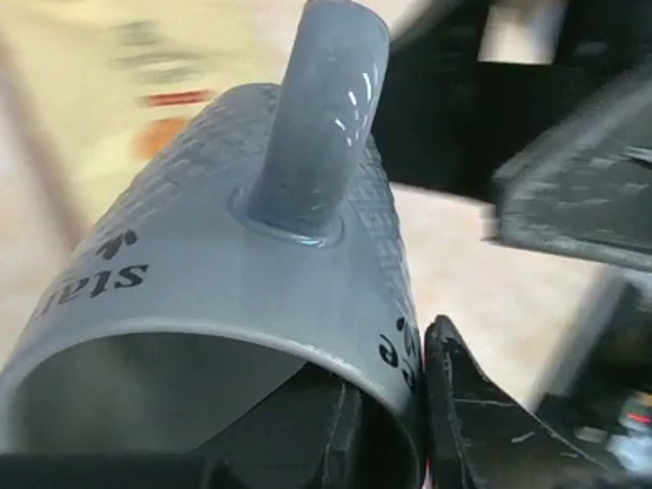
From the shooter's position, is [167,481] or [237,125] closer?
[167,481]

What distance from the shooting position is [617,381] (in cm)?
65.3

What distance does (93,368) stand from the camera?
0.14 m

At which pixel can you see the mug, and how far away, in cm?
[227,256], 10.5 cm

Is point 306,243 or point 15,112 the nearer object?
point 306,243

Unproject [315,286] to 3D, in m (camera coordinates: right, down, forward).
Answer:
(-0.001, 0.006, 0.104)

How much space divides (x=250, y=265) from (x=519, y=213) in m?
0.06

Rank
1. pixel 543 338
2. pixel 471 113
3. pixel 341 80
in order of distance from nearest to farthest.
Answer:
pixel 341 80 < pixel 471 113 < pixel 543 338

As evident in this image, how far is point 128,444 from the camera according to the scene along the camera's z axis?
5.76 inches

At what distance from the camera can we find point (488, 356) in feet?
2.00

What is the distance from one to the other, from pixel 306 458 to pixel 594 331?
0.65 meters

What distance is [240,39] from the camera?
1.860 ft

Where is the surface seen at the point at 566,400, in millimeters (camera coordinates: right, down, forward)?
(217, 140, 630)

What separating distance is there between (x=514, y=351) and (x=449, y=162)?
42.1cm

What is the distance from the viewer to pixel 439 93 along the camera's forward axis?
0.766 ft

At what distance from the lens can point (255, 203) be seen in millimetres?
109

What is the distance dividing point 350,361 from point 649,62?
3.82 inches

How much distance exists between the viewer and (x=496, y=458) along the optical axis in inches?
2.97
